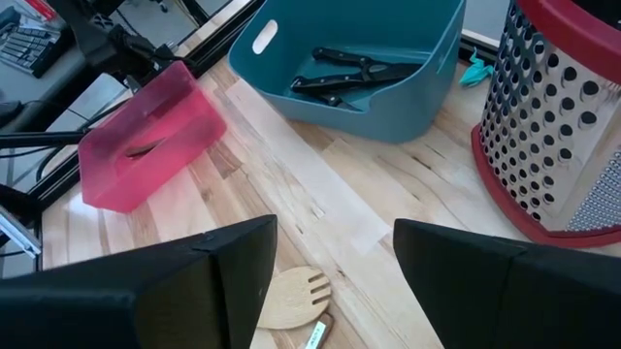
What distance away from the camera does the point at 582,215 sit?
22.8 centimetres

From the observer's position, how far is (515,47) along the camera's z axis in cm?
20.2

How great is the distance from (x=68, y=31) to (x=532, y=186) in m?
1.125

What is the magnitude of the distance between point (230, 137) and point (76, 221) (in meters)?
0.349

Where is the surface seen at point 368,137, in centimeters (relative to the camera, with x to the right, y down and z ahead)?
(7.3, -4.9, 40.0)

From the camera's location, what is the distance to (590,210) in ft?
0.723

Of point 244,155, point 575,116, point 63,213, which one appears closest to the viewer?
point 575,116

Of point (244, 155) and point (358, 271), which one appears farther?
point (244, 155)

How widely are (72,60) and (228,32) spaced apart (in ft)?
1.571

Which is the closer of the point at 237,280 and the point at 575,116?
the point at 237,280

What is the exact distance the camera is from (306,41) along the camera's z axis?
511mm

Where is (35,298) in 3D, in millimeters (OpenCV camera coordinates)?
(-32, 14, 37)

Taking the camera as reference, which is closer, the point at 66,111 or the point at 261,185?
the point at 261,185

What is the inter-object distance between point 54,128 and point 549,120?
104.6cm

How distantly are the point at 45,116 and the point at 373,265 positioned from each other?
2.992 ft

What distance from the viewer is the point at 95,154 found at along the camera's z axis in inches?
24.21

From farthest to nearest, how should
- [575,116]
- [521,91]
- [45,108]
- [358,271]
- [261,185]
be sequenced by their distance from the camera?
[45,108] → [261,185] → [358,271] → [521,91] → [575,116]

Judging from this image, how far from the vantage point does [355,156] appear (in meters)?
0.409

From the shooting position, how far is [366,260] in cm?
33.9

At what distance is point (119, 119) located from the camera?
609 millimetres

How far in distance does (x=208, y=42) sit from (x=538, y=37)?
0.653 metres

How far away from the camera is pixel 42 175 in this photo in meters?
0.712

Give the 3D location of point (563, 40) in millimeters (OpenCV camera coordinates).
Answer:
(125, -67, 154)
